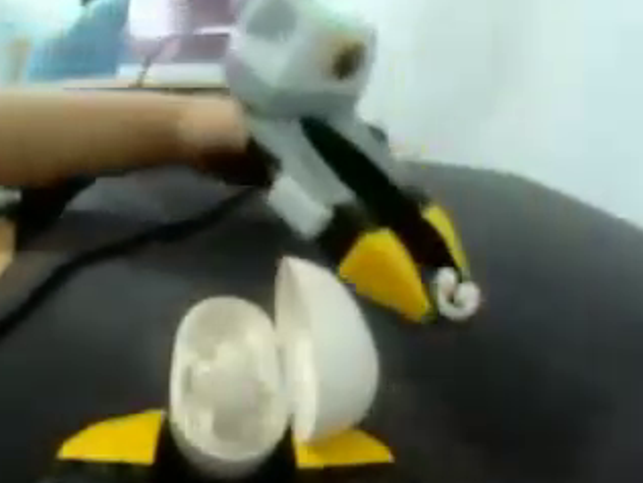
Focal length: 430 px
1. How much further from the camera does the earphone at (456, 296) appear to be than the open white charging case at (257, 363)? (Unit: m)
Just about 0.123 m.
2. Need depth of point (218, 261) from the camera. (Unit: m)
Close to 0.249 m.
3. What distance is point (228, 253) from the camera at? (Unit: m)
Estimated at 0.262 m.
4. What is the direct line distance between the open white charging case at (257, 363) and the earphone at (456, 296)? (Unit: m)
Estimated: 0.150 m.
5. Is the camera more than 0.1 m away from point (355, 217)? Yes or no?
Yes
